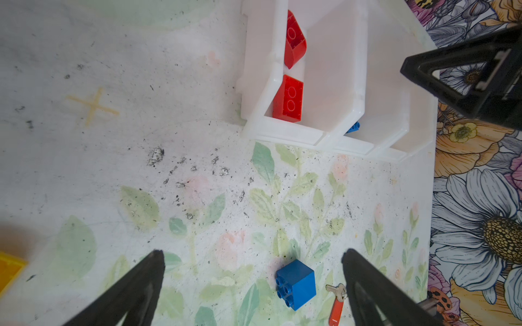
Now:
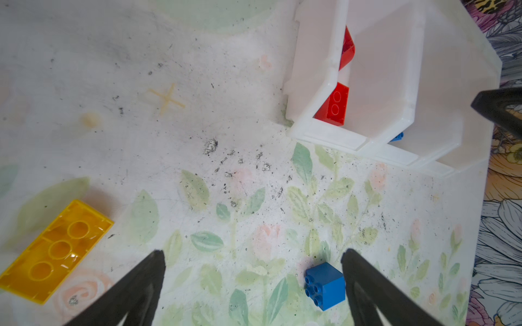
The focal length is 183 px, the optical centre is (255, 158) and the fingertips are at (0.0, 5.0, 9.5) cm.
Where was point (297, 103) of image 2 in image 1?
[249, 101]
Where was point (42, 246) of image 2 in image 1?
out of view
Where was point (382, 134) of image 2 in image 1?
[337, 126]
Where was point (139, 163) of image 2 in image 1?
[63, 186]
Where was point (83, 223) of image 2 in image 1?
out of view
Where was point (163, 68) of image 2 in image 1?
[85, 70]
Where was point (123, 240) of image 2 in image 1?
[49, 279]
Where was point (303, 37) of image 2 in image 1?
[251, 31]
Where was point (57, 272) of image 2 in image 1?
out of view
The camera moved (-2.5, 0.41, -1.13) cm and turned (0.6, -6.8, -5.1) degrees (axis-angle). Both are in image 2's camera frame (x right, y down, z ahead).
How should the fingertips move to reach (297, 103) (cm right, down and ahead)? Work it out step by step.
In image 1: (249, 101)
Lens distortion: small
Without the rotation = (249, 101) rotated by (-0.6, 6.8, 5.1) degrees = (276, 103)
Disparity in x = 276 - 297 = -21 px
Pixels from centre = 276 - 255 = 21 px
Depth = (focal length · move right - pixels from centre · move ahead) / disparity = (183 · (-2.5) - 21 · (-1.13)) / (-21) = (-457.5 - (-23.73)) / (-21) = -433.77 / (-21) = 20.7 cm
Right of the camera ≈ 4.8 cm
Down from the camera ≈ -5.8 cm
Offset = (right, down, depth) - fingertips = (4.8, -5.8, 20.7) - (0.0, 5.0, 9.5) = (4.8, -10.8, 11.2) cm
Between the fingers? no
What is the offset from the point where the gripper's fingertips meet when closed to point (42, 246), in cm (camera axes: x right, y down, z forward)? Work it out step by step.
In image 1: out of view, so can't triangulate
Estimated depth ≈ 12.8 cm
Right of the camera ≈ -14.9 cm
Down from the camera ≈ 5.8 cm
Offset = (right, down, depth) - fingertips = (-14.9, 5.8, 12.8) - (0.0, 5.0, 9.5) = (-14.9, 0.8, 3.3) cm
Between the fingers? no
